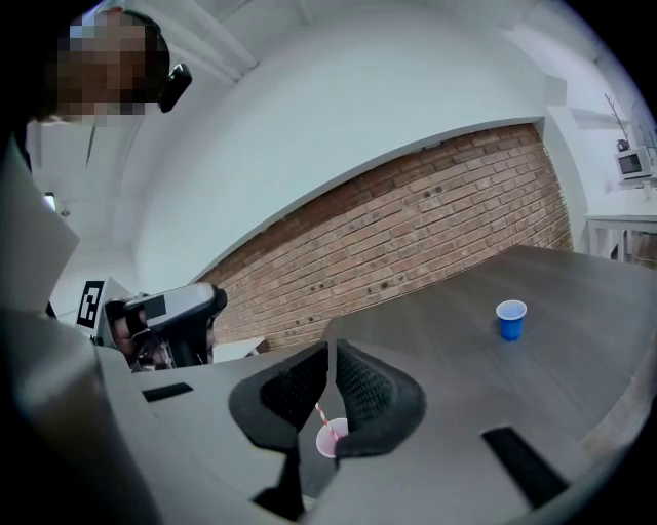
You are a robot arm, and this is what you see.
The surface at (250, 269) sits 1101 millimeters from the camera.
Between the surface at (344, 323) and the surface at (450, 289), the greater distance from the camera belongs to the surface at (344, 323).
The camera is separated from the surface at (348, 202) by 821 millimeters.
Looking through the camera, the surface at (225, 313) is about 1301 millimeters away.
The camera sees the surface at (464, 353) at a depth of 301 millimeters.
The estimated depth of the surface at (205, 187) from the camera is 952 millimeters.
